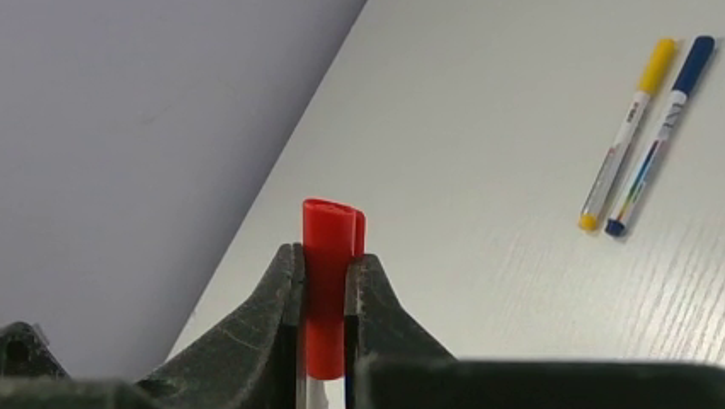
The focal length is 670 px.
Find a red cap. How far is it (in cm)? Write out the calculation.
Location: (334, 239)
Edges: (334, 203), (334, 379)
Span in the image = 379 - 203 = 176 px
True span ≈ 3.8 cm
Distance from the camera = focal length · true span / span in the image = 670 · 3.8 / 176 = 14.5 cm
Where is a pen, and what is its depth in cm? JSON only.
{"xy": [700, 53], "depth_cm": 41.6}
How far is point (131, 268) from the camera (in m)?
0.774
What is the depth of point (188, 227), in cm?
80.8
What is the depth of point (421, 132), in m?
0.613
